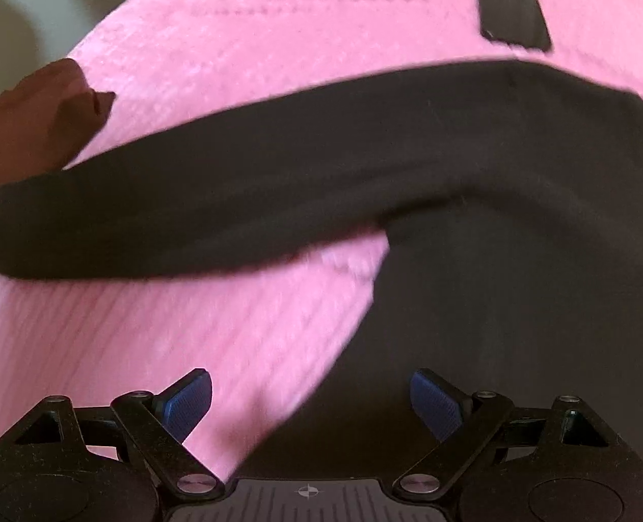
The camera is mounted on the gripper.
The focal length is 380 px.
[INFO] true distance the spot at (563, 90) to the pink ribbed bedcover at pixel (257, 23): 27.3 centimetres
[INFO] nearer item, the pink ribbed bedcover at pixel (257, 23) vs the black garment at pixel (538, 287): The black garment
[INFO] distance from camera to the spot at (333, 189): 21.4 centimetres
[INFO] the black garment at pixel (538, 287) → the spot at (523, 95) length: 13.9 centimetres
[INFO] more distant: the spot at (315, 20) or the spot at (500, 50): The spot at (315, 20)
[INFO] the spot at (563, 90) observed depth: 21.6 centimetres
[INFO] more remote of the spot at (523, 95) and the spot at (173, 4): The spot at (173, 4)
